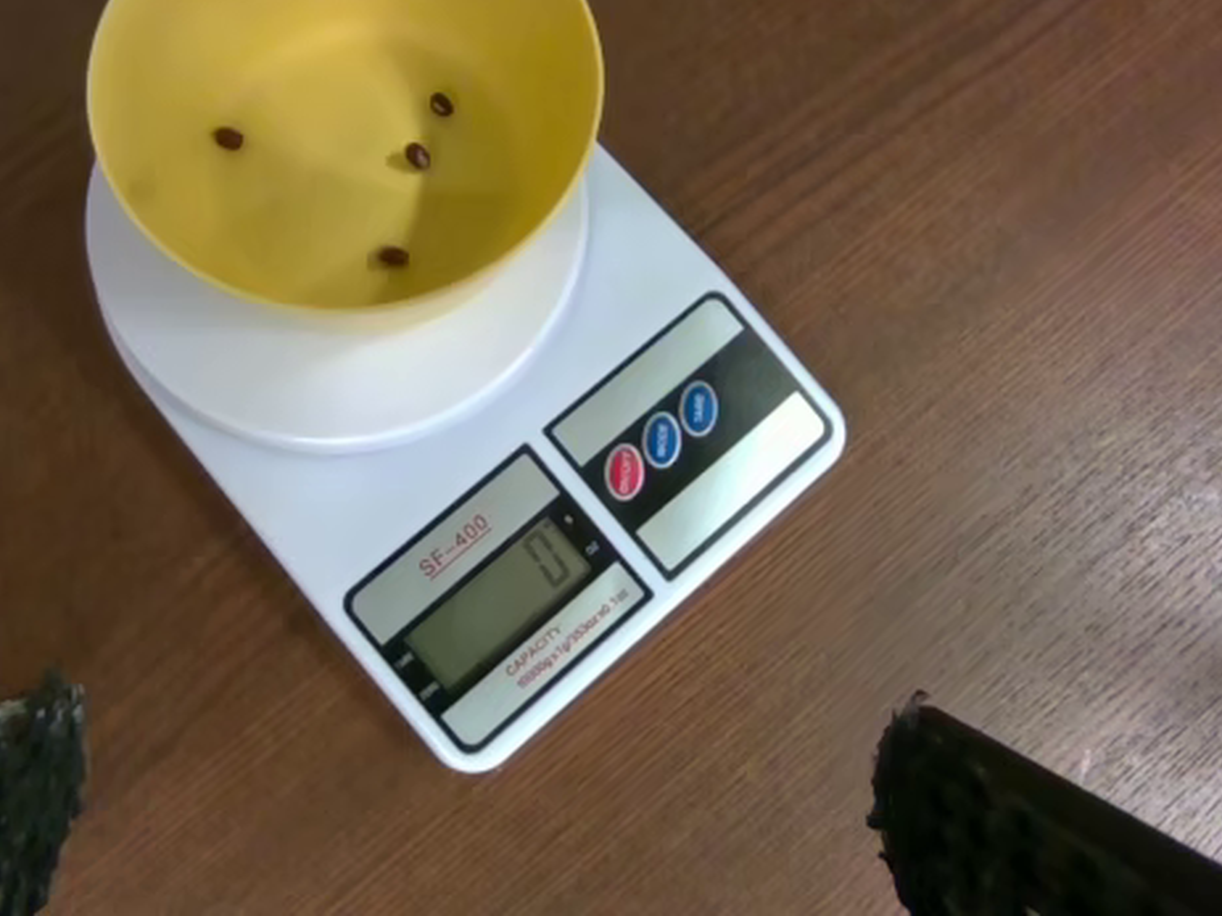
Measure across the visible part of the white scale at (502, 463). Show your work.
Physical size ~ 15.0 cm
Opposite edges: (245, 513), (633, 183)
Size in pixels = sqrt((633 - 245)**2 + (513 - 183)**2) = 509 px
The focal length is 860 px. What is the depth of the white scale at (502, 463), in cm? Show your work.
Distance from the camera = focal length * physical size / size in pixels = 860 * 15.0 / 509 = 25.3 cm
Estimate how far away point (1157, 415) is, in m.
0.271
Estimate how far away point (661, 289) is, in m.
0.254
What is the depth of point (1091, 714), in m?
0.250
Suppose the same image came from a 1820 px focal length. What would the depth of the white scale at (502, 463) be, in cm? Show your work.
Distance from the camera = focal length * physical size / size in pixels = 1820 * 15.0 / 509 = 53.6 cm
